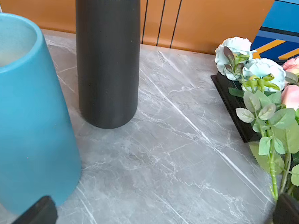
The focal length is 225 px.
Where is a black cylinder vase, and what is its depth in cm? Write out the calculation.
Position in the image: (107, 48)
Edges: (76, 49), (139, 48)
Span in pixels = √((139 − 76)² + (49 − 48)²) = 63 px
Actual span ≈ 7.8 cm
Distance = focal length × actual span ÷ span in pixels = 225 × 7.8 ÷ 63 = 27.9 cm
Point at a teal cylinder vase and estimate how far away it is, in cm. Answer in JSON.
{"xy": [1, 109], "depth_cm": 15.4}
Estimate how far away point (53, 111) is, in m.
0.198
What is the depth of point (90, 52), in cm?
27.0
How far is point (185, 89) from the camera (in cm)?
46.4
